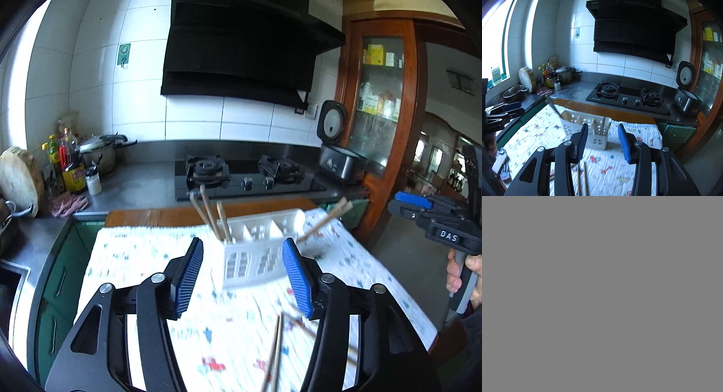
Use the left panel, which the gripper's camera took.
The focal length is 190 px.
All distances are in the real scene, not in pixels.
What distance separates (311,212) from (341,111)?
86.6 cm

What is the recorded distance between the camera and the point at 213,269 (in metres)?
0.358

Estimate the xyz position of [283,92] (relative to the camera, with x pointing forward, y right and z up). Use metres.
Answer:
(1.003, 0.251, 0.632)

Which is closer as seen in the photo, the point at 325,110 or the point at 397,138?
the point at 397,138

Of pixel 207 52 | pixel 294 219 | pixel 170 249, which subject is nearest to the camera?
pixel 294 219

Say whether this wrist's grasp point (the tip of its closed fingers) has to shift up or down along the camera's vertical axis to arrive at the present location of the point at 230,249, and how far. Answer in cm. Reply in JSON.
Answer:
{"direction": "down", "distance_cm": 5.3}

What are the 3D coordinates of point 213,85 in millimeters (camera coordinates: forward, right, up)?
(866, -159, 590)

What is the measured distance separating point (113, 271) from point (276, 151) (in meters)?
1.145

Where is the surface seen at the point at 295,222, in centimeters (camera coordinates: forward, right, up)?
(39.8, 11.5, -5.9)

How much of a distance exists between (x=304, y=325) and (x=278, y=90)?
1138 millimetres

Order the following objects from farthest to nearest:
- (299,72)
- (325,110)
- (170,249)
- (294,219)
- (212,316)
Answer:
(325,110) > (299,72) > (170,249) > (294,219) > (212,316)

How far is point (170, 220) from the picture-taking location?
1.757 feet

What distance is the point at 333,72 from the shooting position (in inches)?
41.94

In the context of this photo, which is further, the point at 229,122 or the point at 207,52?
the point at 229,122

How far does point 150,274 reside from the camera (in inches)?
13.81

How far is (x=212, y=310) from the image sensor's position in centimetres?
30.3

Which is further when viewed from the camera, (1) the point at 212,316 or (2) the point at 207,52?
(2) the point at 207,52

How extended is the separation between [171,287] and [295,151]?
51.73 inches

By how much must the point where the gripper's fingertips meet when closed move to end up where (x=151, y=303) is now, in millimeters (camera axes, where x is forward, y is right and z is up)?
(-71, -37, -9)

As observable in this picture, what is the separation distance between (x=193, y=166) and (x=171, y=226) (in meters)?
0.394

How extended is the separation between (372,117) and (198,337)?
1.442 metres

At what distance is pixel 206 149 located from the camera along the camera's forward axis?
1070mm

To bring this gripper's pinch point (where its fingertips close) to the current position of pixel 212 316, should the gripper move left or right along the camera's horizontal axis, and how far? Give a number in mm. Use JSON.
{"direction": "left", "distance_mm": 58}

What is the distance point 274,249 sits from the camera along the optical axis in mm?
324

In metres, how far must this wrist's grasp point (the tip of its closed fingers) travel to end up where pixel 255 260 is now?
0.210

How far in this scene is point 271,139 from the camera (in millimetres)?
1201

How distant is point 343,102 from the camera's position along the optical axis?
1.132m
